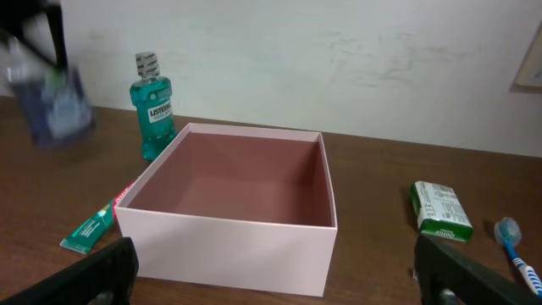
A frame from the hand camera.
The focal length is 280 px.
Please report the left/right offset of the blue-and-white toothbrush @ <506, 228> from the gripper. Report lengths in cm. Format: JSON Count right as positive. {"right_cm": 29.3}
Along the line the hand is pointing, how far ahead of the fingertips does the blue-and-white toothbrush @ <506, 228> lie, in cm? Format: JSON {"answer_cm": 19.7}
